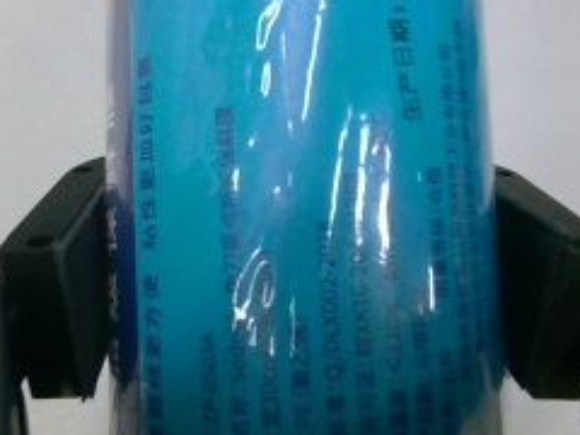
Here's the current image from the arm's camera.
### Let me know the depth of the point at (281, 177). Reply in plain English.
The distance between the lens and the point at (281, 177) is 63 mm.

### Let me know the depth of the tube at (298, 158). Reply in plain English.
The distance between the lens and the tube at (298, 158) is 63 mm.

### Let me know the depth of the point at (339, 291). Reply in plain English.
The distance between the lens and the point at (339, 291) is 63 mm.

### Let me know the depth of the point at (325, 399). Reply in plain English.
The distance between the lens and the point at (325, 399) is 62 mm.

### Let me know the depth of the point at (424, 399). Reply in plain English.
The distance between the lens and the point at (424, 399) is 65 mm.

